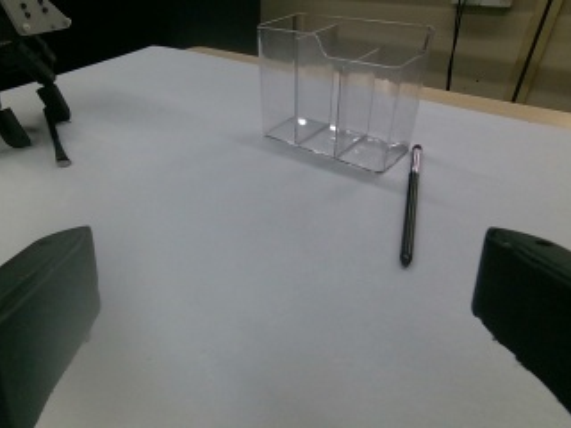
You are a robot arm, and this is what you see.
* **the spot at pixel (405, 166) camera depth:** 0.332 m
* **the spot at pixel (479, 29) distance from the spot at pixel (532, 170):** 1.222 m
* **can see the organiser:** yes
